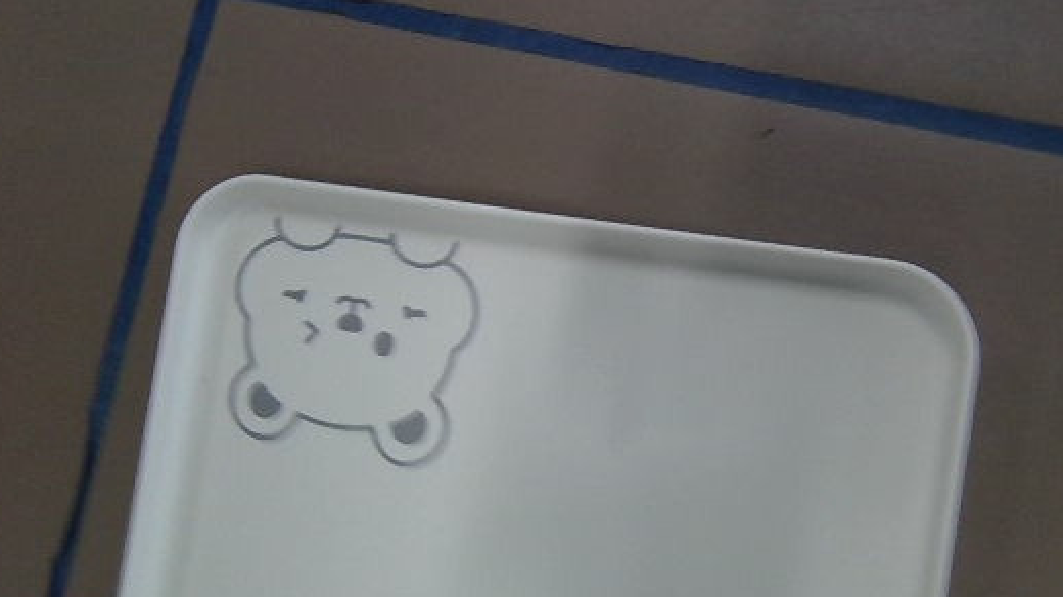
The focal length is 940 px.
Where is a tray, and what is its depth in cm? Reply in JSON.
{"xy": [542, 522], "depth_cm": 36.2}
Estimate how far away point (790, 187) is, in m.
0.354
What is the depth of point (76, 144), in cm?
40.8
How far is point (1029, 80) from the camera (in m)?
0.341
